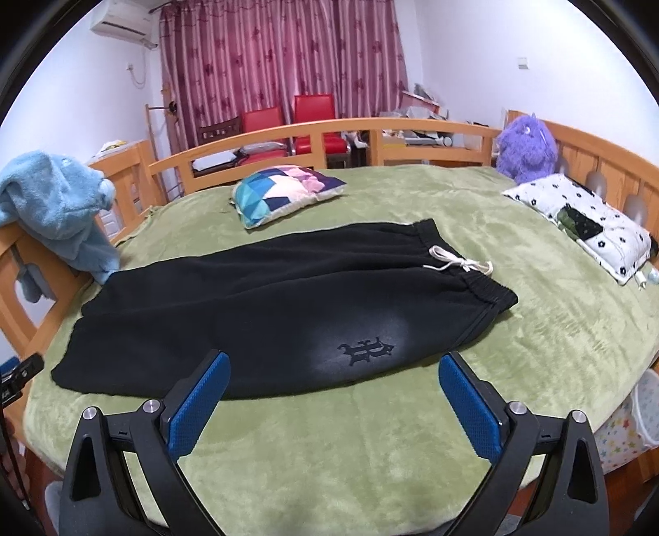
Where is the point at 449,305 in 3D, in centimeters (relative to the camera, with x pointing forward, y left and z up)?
(37.8, -18.5, -3.9)

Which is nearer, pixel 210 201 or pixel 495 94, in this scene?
pixel 210 201

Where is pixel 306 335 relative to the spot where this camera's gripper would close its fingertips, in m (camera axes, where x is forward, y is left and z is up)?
(0.229, 0.042, -0.042)

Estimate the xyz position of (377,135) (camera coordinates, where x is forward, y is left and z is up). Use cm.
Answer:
(100.8, -19.7, 65.9)

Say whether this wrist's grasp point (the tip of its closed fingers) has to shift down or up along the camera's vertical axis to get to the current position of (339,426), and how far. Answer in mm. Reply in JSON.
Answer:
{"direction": "down", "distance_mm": 130}

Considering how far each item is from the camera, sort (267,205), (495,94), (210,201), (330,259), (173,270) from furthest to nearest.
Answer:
(495,94)
(210,201)
(267,205)
(173,270)
(330,259)

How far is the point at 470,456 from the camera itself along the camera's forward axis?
20.2 cm

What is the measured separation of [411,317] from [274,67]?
7.981 ft

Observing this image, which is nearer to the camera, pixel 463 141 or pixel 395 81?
pixel 463 141

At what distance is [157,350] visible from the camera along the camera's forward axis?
1.124 feet

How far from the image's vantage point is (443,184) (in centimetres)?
91.3

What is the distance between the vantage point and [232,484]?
19.6 centimetres

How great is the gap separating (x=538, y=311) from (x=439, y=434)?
297mm

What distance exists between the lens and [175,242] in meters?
0.707

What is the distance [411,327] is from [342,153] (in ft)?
5.620

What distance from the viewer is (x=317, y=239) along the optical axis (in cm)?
55.2

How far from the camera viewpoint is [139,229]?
86.0 cm

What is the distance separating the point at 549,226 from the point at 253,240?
0.936 m

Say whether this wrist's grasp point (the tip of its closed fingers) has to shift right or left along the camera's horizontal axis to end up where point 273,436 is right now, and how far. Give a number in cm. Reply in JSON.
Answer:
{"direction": "left", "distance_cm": 7.1}

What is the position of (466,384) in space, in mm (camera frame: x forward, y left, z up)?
(84, -52, -40)

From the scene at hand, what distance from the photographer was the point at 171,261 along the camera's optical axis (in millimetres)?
558

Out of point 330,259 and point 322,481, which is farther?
point 330,259

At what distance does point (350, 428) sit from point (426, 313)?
20.7 centimetres

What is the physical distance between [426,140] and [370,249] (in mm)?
1863

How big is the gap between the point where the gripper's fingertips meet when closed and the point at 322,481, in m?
0.188

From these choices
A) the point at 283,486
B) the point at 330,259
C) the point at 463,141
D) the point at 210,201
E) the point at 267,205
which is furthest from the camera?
the point at 463,141

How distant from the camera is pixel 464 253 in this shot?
51.2cm
